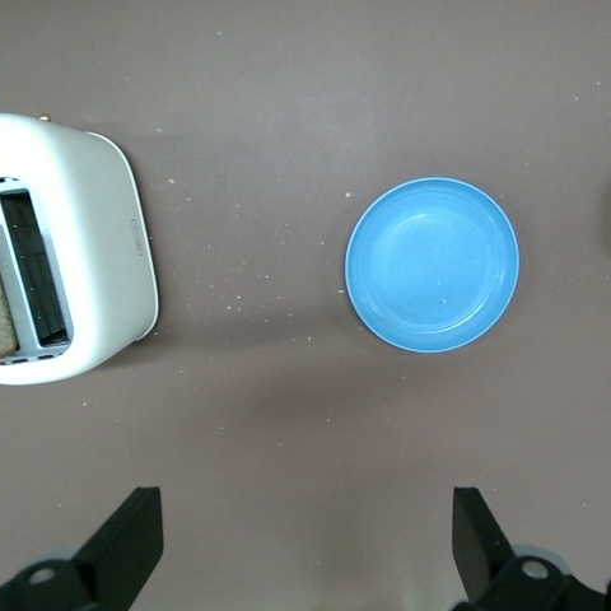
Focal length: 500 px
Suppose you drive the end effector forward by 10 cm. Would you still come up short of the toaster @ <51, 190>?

yes

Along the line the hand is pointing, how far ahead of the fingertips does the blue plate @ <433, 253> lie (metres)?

It's 0.417 m.

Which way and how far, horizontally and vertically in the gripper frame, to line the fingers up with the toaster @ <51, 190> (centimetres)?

In gripper coordinates, pointing the fingers straight at the toaster @ <51, 190> calls for a shift of 21.9 cm left and 13.8 cm up.

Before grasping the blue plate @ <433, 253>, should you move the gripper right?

yes

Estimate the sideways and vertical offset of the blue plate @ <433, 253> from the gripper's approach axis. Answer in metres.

It's 0.117 m right and 0.092 m up in the gripper's frame.

